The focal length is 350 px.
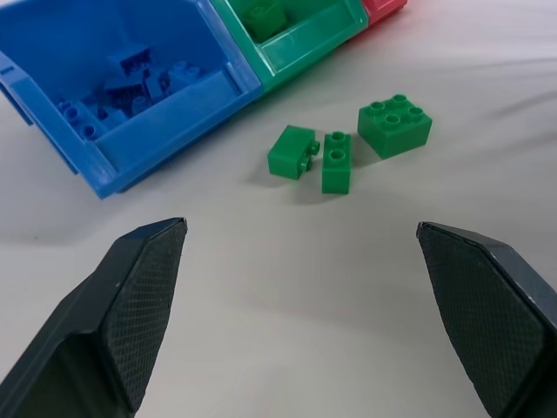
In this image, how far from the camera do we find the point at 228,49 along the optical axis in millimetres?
223

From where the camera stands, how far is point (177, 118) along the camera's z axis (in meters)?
0.20

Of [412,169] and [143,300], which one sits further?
[412,169]

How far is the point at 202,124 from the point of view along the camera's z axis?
0.21 meters

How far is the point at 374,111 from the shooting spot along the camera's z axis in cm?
21.5

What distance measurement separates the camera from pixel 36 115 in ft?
0.57

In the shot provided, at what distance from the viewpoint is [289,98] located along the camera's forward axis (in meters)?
0.27

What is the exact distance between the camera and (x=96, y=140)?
18.5cm

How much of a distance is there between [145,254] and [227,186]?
5.62 inches

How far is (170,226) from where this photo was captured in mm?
88

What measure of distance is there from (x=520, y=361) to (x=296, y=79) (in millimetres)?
262

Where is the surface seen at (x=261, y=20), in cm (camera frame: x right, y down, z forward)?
(-1.5, -16.8, 30.1)

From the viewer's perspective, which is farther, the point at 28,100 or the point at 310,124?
the point at 310,124

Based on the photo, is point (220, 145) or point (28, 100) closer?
point (28, 100)

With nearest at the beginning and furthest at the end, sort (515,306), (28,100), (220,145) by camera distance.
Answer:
(515,306), (28,100), (220,145)

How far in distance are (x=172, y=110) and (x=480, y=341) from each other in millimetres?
191

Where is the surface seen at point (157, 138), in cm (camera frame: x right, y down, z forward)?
(-7.0, -4.2, 19.9)

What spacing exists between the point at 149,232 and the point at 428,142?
0.19 metres

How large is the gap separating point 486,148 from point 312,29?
15.1 centimetres

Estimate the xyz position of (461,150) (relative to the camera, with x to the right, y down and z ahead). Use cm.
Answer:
(11.0, -3.6, 20.5)

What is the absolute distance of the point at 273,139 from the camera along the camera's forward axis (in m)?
0.24

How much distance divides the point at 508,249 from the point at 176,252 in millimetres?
80

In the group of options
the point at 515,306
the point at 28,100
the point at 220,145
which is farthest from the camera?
the point at 220,145
